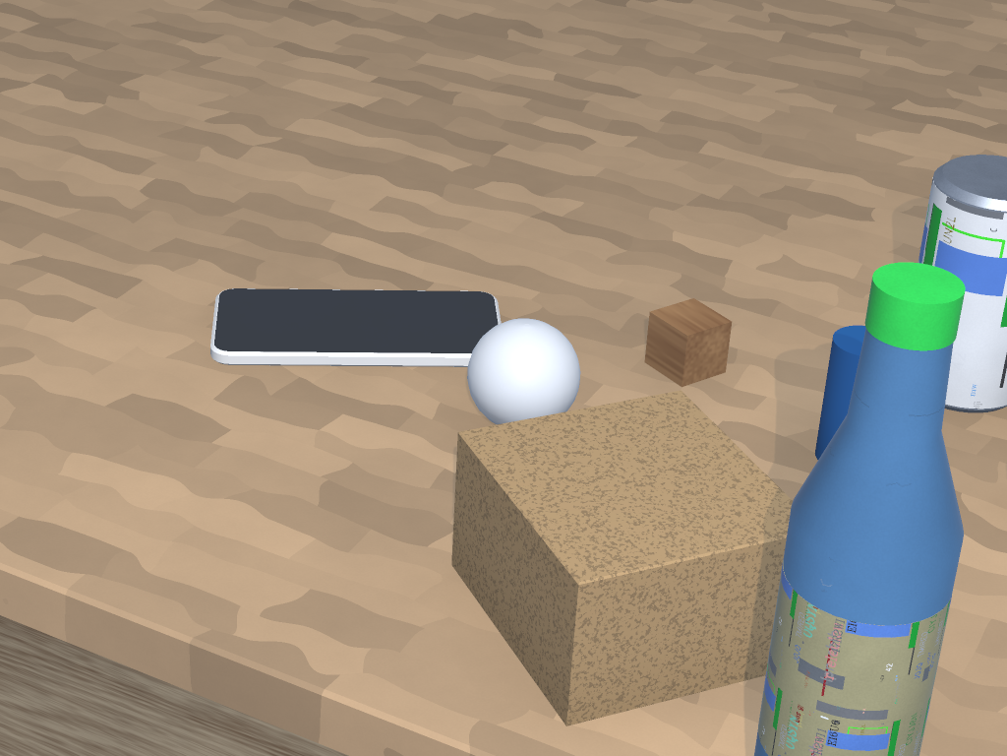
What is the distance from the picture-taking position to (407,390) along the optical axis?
3.344 feet

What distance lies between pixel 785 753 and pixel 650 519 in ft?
0.41

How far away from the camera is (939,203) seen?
990 millimetres

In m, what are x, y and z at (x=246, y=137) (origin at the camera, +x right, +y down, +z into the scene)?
(-0.170, -0.159, 1.297)

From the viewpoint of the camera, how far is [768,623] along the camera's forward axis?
0.81 m

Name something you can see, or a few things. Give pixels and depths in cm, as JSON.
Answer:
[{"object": "block", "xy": [687, 342], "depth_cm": 102.4}, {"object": "ball", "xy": [523, 371], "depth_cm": 95.3}]

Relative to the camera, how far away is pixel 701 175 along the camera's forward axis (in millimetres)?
1281

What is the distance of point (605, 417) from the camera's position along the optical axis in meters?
0.86

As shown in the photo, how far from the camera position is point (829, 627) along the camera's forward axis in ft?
2.22

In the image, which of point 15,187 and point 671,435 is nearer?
point 671,435

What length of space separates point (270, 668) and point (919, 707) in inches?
10.69

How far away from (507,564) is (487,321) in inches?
10.83

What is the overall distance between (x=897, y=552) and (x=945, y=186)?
0.38 meters

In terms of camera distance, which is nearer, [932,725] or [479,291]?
[932,725]

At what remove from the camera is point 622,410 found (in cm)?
87.1

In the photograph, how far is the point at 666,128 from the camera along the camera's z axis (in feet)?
4.42

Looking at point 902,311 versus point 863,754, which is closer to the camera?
point 902,311

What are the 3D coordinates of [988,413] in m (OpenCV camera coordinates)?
(0.255, 0.019, 1.030)
